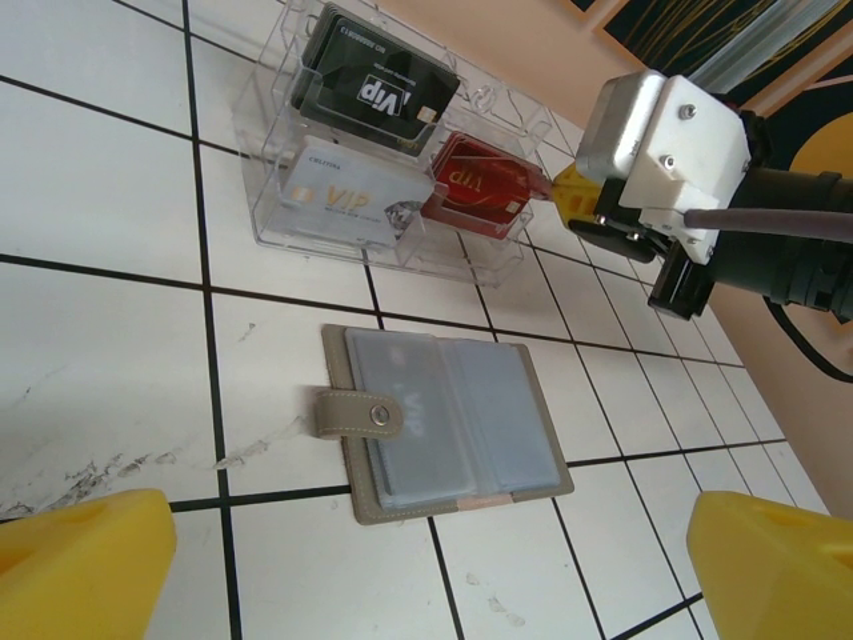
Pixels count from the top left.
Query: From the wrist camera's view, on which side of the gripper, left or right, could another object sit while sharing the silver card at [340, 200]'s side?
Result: left
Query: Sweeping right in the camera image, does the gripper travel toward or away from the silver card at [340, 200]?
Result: away from
